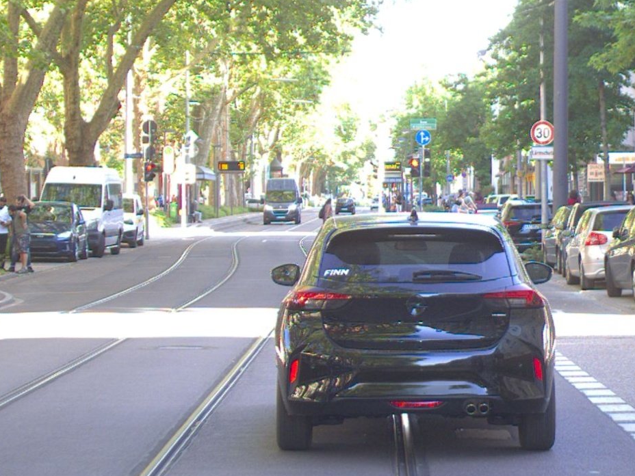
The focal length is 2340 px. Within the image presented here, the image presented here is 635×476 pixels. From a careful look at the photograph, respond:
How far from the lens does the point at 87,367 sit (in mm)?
21930

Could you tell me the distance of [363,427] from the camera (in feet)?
45.7

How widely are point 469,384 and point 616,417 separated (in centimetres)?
343

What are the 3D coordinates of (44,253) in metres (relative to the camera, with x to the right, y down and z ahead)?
(-6.26, 0.34, 54.12)

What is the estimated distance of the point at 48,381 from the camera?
20.1 meters

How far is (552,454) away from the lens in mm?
13726

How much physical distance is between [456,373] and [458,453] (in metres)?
1.00

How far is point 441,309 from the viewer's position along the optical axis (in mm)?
13376

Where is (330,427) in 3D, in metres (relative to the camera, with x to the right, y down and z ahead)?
(0.08, 1.10, 13.67)

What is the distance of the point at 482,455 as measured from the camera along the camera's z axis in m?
14.0

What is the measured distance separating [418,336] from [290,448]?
1.44 m

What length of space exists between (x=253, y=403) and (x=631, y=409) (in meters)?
2.91

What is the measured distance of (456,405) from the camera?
520 inches

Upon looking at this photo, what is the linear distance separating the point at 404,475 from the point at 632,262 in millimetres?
25896

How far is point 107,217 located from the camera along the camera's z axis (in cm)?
6705

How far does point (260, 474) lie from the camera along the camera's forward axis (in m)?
13.2

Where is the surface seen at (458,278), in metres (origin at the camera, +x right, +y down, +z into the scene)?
(0.81, 0.23, 13.41)
